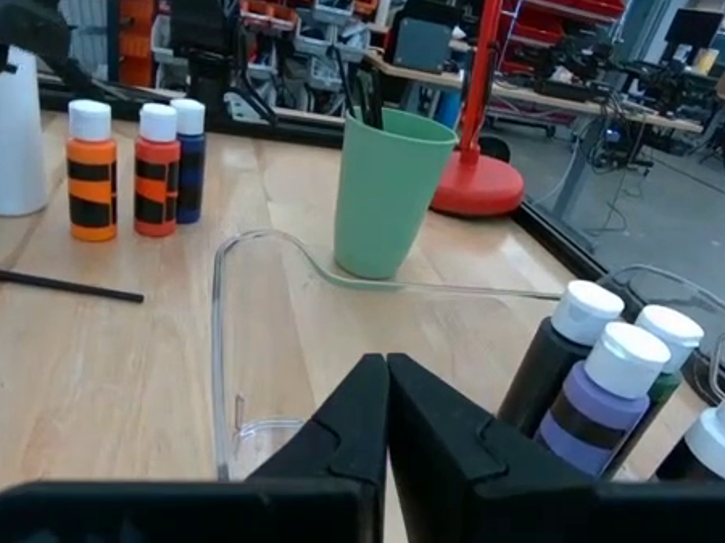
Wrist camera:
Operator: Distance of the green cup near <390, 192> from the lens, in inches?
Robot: 15.2 inches or so.
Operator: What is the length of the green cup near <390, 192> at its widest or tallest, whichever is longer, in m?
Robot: It's about 0.136 metres long.
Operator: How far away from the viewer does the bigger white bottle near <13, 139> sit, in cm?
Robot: Roughly 36.5 centimetres from the viewpoint.
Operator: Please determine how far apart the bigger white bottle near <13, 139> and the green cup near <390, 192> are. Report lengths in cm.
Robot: About 27.0 centimetres apart.
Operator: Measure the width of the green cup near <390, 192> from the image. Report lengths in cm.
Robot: Roughly 7.0 centimetres.
